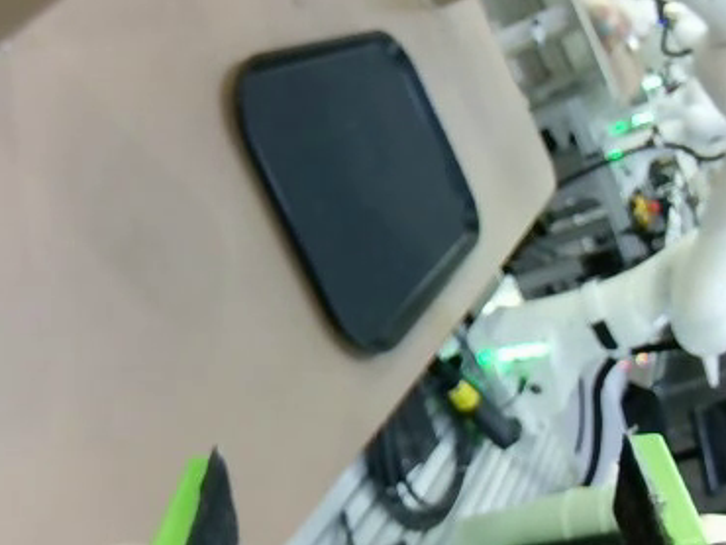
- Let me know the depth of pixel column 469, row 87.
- Pixel column 469, row 87 sits about 955 millimetres away.
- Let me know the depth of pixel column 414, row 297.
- Pixel column 414, row 297 sits about 667 millimetres away.
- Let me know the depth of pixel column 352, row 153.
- Pixel column 352, row 153 sits about 650 millimetres away.
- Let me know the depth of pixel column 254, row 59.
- Pixel column 254, row 59 sits about 547 millimetres away.
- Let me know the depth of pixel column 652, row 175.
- Pixel column 652, row 175 sits about 2529 millimetres away.
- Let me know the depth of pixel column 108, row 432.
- Pixel column 108, row 432 sits about 365 millimetres away.
